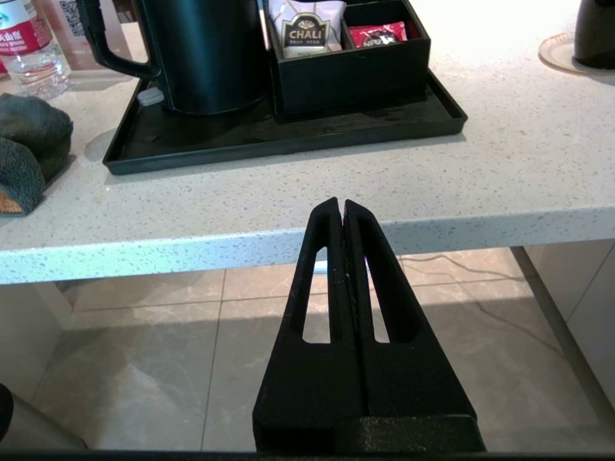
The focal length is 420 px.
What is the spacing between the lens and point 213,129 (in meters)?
0.455

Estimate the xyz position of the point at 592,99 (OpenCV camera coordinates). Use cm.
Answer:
(30.9, -14.2, 45.7)

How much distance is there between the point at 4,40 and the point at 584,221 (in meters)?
0.641

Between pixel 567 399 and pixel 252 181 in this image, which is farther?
pixel 567 399

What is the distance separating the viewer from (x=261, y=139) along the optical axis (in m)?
0.434

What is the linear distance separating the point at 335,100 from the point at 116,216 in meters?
0.262

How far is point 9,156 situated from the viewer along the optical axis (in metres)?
0.354

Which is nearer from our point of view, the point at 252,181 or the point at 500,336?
the point at 252,181

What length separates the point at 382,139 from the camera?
0.421m

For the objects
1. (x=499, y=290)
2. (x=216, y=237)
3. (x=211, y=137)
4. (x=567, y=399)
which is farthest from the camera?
(x=499, y=290)

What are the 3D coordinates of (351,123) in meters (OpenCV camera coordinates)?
(0.047, -0.114, 0.450)

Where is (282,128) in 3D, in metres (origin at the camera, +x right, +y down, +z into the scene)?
(-0.027, -0.109, 0.450)

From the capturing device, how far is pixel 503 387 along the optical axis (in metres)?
1.111

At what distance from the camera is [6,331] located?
3.766 feet

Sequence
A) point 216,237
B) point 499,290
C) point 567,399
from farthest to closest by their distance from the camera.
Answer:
point 499,290 > point 567,399 > point 216,237

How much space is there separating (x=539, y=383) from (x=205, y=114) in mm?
1110

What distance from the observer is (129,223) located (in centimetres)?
35.2

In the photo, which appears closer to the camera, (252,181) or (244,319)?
(252,181)

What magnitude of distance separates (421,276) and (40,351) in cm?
121.0

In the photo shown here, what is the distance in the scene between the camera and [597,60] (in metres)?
0.503

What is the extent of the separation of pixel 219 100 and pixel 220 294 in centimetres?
104.2

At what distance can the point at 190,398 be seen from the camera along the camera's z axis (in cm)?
118.8

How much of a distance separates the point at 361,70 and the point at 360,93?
0.086 ft
